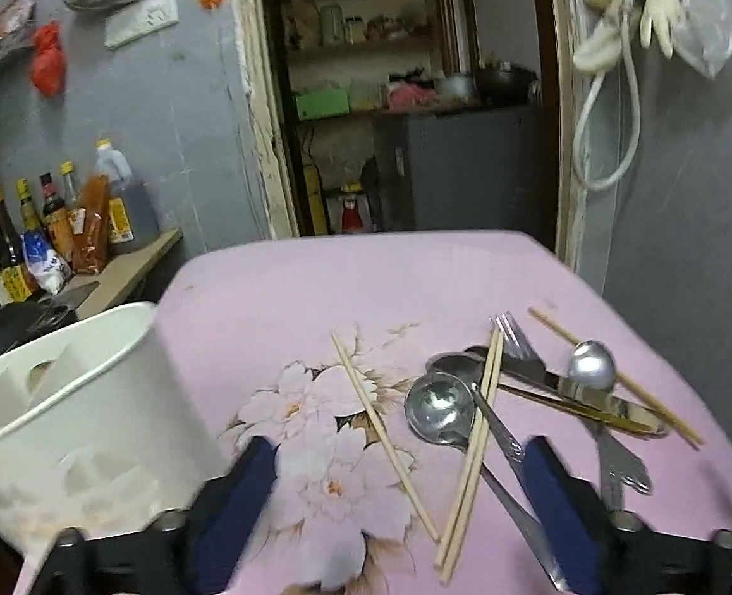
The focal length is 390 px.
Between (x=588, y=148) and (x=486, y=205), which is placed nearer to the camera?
(x=588, y=148)

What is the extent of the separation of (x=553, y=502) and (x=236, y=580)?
16.3cm

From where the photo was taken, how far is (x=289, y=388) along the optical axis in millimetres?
278

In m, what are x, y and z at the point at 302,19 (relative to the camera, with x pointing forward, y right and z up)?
(1.614, -0.353, 1.444)

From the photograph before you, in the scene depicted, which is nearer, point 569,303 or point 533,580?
point 533,580

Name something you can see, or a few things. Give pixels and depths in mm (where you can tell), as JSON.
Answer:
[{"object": "pink table", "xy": [330, 287], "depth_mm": 402}, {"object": "white caddy", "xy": [45, 420]}]

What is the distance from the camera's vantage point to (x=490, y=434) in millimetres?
216

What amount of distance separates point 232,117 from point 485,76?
891 millimetres

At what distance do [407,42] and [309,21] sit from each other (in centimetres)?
52.8

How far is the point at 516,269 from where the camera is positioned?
0.394 meters

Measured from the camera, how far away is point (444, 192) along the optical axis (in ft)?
3.938

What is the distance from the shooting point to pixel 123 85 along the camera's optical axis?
24.82 inches

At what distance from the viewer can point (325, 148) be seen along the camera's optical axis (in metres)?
2.004

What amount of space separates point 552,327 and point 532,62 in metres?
1.258

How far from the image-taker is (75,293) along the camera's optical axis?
57.9 centimetres

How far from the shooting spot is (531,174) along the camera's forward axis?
1214 millimetres

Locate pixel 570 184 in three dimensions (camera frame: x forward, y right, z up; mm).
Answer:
(860, 509, 299)

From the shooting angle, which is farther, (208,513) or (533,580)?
(533,580)
